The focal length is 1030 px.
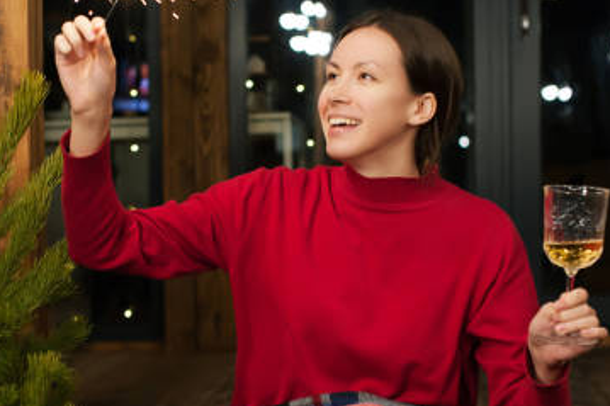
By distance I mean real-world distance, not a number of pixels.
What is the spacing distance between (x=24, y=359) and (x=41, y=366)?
15 centimetres

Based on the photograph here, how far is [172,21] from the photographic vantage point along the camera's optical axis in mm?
3628

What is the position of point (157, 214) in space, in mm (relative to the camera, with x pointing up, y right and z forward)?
(-18, -226, 1560)

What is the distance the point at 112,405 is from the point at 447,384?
1437 mm

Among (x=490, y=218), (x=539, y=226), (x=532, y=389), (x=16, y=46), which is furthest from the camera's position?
(x=539, y=226)

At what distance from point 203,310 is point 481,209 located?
7.27ft

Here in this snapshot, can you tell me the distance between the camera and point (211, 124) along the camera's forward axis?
3673mm

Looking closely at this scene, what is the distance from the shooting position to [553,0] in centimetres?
376

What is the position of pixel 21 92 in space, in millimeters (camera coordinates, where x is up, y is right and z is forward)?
(165, -424, 1512)

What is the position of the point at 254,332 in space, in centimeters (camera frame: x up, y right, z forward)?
(-20, -8, 158)

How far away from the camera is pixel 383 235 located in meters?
1.56

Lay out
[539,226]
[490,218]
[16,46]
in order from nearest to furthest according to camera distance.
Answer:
[490,218] < [16,46] < [539,226]

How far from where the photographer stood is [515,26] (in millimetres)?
3699

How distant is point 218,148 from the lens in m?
3.68

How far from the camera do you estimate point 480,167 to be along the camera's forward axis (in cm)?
373

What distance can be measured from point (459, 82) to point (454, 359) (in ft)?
1.47

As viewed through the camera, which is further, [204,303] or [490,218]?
[204,303]

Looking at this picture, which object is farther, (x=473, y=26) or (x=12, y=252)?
(x=473, y=26)

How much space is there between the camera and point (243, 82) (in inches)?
146

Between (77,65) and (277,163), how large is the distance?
2441 mm

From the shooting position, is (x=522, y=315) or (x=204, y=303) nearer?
(x=522, y=315)

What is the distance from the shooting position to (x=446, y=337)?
4.95 feet

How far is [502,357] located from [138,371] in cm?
199
